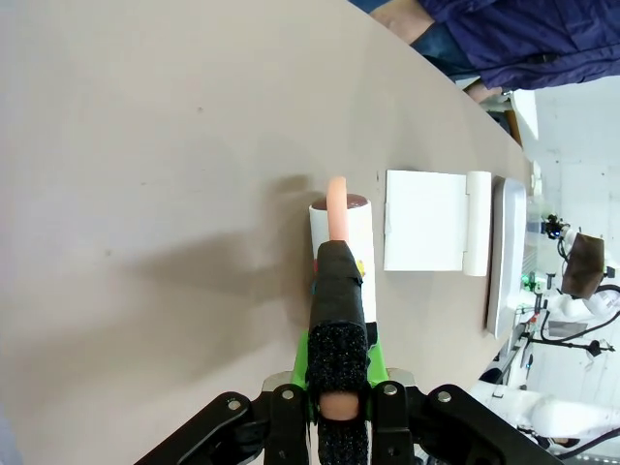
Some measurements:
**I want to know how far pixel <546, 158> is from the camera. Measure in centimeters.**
332.1

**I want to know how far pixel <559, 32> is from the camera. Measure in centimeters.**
38.8

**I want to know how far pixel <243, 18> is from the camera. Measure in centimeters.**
21.0

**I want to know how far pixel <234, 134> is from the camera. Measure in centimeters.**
21.7

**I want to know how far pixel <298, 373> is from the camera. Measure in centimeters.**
11.4

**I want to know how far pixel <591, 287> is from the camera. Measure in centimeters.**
73.2

